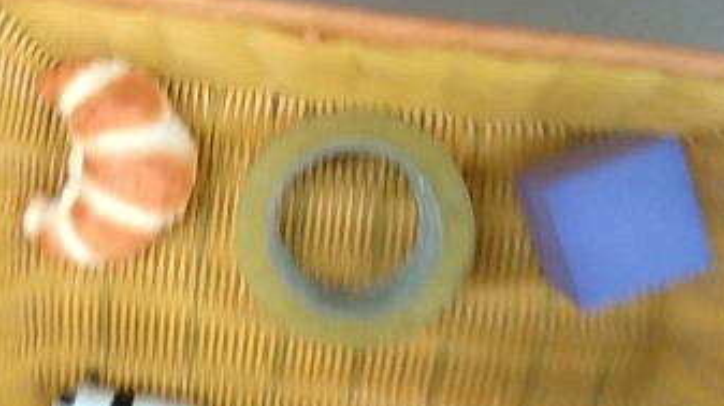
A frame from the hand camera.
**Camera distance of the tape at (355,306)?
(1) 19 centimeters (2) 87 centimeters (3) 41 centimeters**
(3) 41 centimeters

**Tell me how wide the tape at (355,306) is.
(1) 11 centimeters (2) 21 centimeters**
(1) 11 centimeters

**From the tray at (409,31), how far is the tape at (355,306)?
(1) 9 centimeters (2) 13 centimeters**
(2) 13 centimeters

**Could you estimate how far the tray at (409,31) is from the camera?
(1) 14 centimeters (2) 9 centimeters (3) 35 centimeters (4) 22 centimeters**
(3) 35 centimeters

